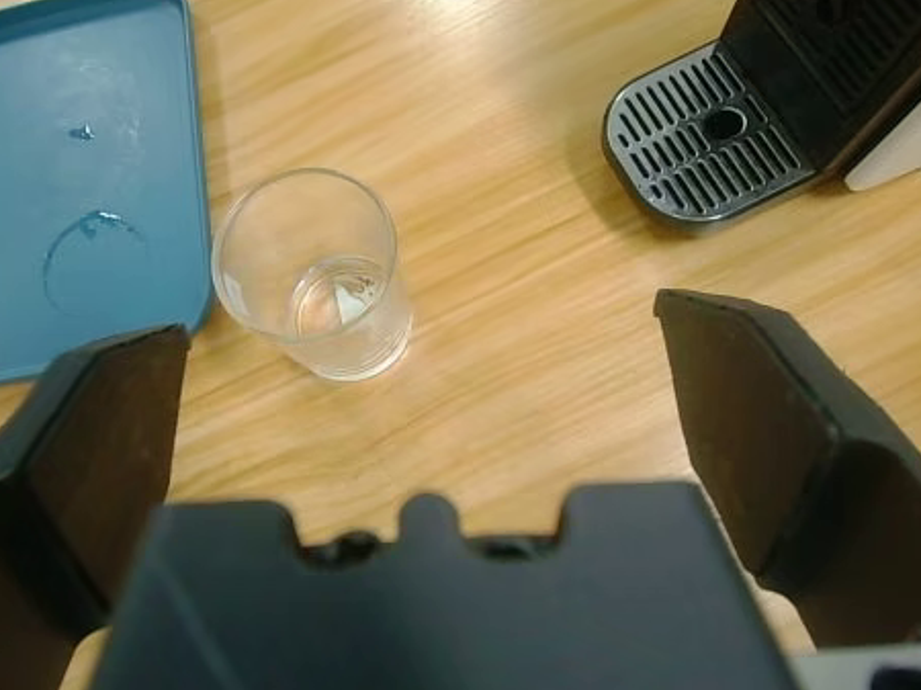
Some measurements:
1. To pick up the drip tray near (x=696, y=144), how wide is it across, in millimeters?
74mm
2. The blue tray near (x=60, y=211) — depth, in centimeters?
34.2cm
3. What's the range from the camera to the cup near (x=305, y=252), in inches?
12.5in
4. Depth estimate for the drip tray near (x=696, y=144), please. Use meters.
0.285m
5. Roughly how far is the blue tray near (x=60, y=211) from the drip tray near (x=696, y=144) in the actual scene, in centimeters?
33.7cm
